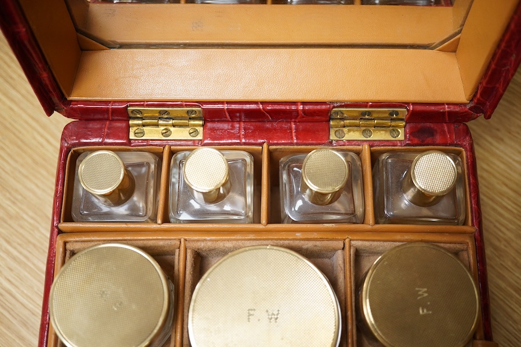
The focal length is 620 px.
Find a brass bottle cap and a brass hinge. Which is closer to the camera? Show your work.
Brass bottle cap: pixel (323, 176), depth ~ 27.2 cm
Brass hinge: pixel (367, 124), depth ~ 30.4 cm
Depths: 27.2 < 30.4
Closer: brass bottle cap
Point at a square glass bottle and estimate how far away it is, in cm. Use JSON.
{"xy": [419, 188], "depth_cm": 27.3}
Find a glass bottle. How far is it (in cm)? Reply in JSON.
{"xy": [115, 187], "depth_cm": 27.1}
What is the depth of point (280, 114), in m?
0.300
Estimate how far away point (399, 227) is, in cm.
28.2
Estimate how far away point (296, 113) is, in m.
0.298
